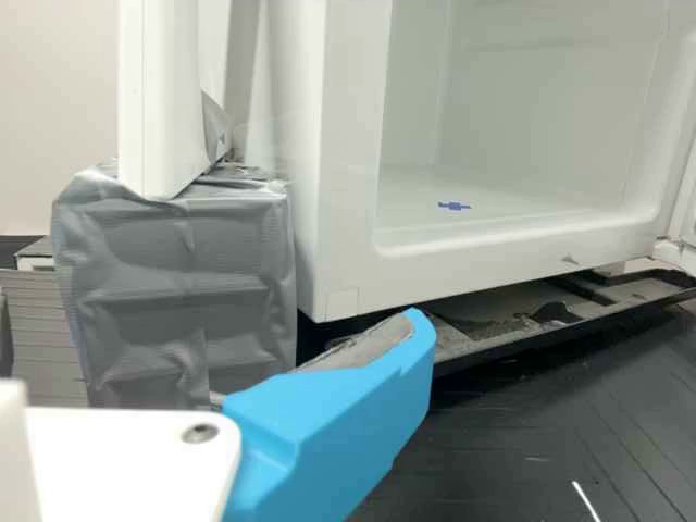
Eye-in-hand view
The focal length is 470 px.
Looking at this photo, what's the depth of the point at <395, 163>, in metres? About 0.54 metres.
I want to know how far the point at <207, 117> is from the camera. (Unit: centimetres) It's about 23 centimetres away.
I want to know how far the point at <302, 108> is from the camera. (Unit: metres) About 0.21 metres from the camera.
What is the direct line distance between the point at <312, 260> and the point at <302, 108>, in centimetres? I'd say 7 centimetres.
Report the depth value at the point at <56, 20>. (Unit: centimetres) 70 centimetres.
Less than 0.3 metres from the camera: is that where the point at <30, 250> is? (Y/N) N
